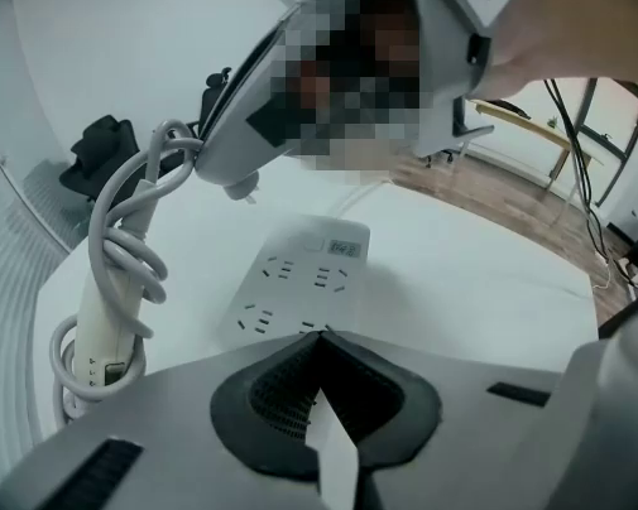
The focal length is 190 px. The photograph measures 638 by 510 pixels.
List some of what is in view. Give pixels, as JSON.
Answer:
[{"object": "hair dryer", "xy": [102, 322]}]

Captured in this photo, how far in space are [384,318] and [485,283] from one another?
12.3 centimetres

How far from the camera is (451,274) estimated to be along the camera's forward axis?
0.585 ft

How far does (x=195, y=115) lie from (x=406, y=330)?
2398 mm

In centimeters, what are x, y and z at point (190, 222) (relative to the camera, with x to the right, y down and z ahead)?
(-18.3, -4.3, 23.6)

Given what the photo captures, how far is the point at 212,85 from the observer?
122.9 cm

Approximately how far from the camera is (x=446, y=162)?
199.0 cm

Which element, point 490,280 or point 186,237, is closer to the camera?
point 490,280

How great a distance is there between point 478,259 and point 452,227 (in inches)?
1.97

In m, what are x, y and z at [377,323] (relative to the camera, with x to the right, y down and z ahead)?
(0.050, 0.060, 0.158)

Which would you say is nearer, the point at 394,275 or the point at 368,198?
the point at 394,275

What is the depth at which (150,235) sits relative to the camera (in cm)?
22.8

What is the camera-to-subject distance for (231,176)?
0.281 feet

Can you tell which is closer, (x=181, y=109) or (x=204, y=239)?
(x=204, y=239)

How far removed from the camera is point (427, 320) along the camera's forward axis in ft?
0.51

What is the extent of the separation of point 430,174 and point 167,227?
2.27 metres

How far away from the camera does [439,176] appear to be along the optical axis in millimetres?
1788

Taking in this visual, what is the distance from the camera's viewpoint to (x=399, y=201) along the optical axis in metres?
0.24
